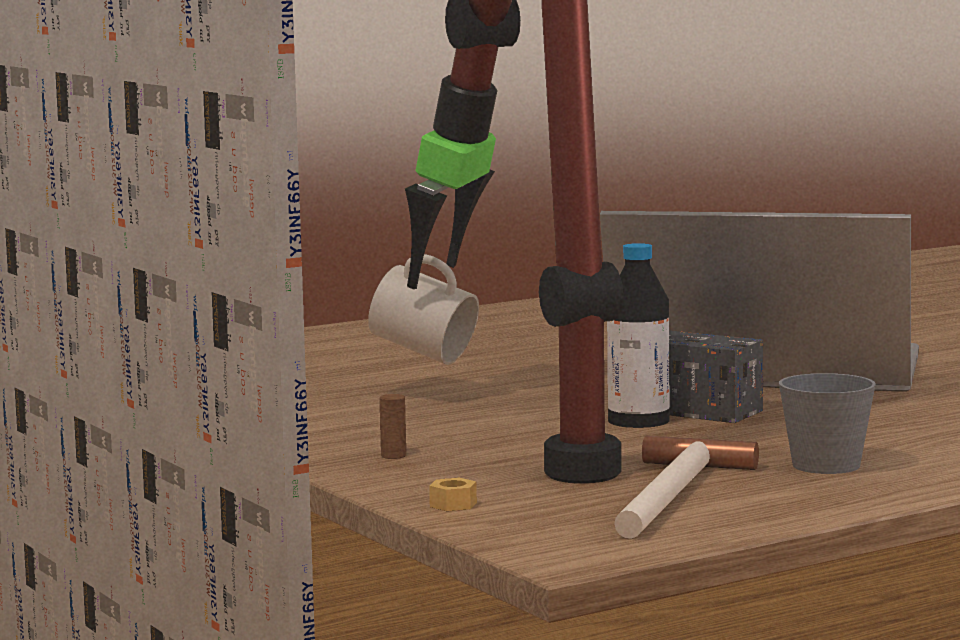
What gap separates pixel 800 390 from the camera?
2.068m

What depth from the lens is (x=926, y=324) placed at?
9.288ft

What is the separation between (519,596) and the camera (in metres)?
1.782

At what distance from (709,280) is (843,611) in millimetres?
2343

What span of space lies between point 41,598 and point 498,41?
732 millimetres

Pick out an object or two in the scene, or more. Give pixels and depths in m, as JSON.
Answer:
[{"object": "hammer", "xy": [679, 473], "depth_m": 2.006}, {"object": "cylinder", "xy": [392, 426], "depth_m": 2.168}]

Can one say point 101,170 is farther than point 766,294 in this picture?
No

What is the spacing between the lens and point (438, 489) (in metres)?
1.979

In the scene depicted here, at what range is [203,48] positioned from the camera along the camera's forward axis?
1628mm

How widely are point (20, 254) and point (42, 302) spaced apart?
64 mm

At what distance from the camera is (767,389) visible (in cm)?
246.0

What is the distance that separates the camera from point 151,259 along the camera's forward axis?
1757 millimetres

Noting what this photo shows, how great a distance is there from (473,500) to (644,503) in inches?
6.89

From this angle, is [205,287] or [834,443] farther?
[834,443]

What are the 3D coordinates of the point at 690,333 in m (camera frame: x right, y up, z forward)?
(0.229, -0.015, 2.379)

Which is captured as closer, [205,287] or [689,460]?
[205,287]

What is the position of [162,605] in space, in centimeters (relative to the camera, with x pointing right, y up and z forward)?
(-26.4, -23.8, 181.9)

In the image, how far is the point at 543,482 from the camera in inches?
81.55
